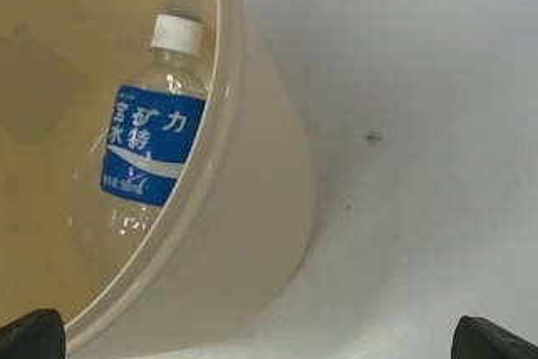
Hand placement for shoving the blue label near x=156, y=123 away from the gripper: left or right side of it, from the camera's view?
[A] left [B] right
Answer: B
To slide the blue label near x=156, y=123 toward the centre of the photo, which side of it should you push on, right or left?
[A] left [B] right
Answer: A
